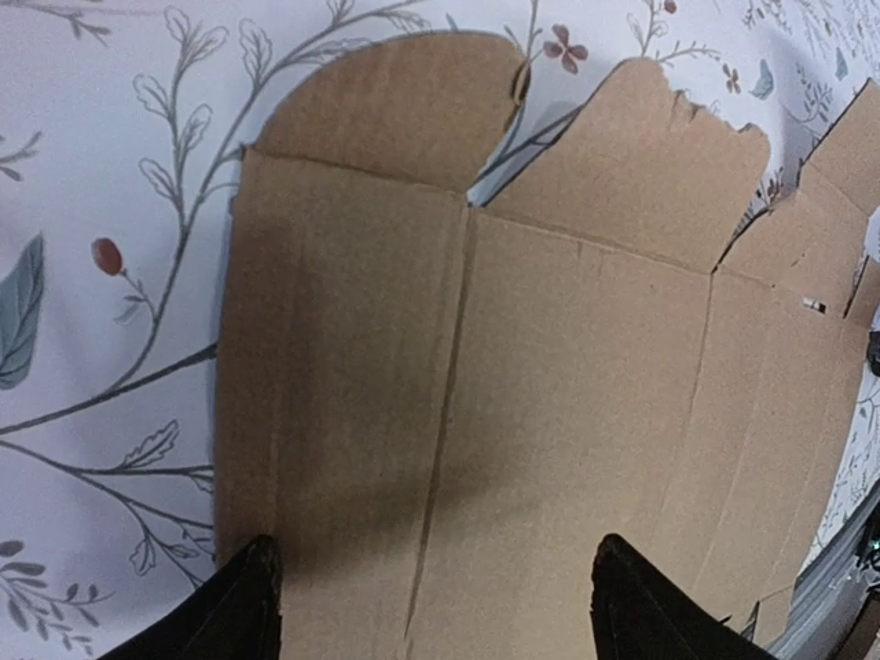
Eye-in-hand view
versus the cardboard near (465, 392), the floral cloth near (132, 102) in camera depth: closer
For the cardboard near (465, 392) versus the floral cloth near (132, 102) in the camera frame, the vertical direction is down.
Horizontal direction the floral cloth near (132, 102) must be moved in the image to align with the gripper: right.
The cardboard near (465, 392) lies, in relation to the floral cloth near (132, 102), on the right side of it in the image.
